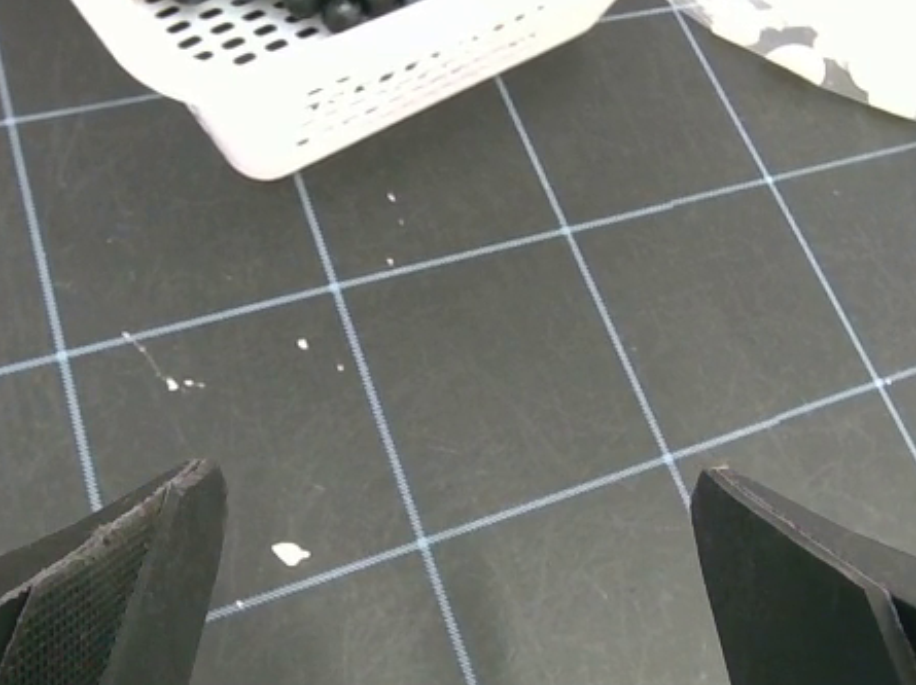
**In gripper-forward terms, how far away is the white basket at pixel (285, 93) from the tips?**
approx. 13.3 cm

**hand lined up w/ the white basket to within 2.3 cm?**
nope

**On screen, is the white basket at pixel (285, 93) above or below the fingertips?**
above

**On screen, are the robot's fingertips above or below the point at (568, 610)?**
above

